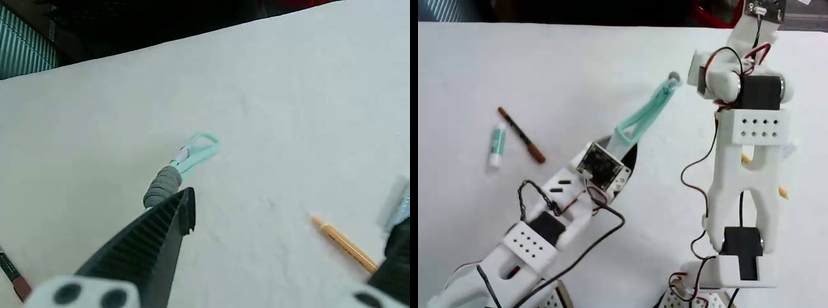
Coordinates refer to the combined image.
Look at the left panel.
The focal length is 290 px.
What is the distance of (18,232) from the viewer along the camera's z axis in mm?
340

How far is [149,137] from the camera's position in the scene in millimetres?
350

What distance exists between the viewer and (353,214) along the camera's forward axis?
300 mm

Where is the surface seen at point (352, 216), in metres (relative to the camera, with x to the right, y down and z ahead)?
(0.146, 0.064, 0.299)

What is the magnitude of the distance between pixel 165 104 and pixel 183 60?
0.209 ft

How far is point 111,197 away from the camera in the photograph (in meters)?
0.335

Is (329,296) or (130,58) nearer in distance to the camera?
(329,296)

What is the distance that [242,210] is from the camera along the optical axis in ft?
1.022

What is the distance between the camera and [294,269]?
11.56 inches

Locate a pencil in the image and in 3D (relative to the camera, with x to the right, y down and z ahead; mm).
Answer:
[346, 244], at (133, 88, 284)

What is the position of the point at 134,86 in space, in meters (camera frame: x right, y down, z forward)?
(-0.098, -0.087, 0.373)

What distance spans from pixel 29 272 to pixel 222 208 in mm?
229

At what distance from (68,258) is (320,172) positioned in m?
0.293

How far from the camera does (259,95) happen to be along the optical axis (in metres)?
0.345

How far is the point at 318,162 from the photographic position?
316 mm

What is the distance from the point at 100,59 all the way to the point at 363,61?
33.4cm
